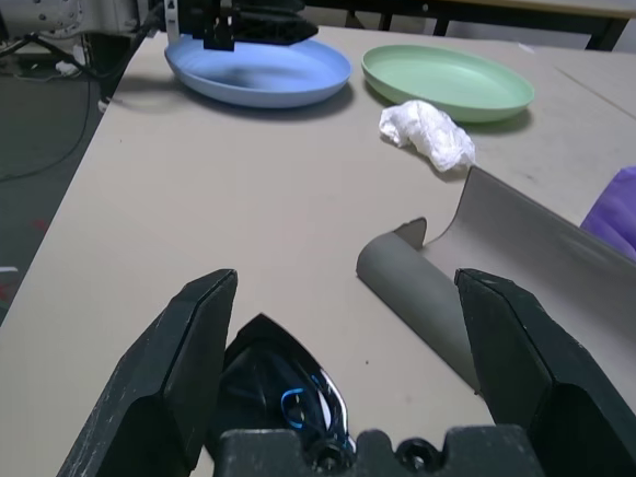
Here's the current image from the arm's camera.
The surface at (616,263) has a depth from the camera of 0.22 metres.
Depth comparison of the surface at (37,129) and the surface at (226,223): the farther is the surface at (37,129).
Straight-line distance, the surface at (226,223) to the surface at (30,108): 2.21 metres.
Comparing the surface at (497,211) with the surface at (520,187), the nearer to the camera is the surface at (497,211).
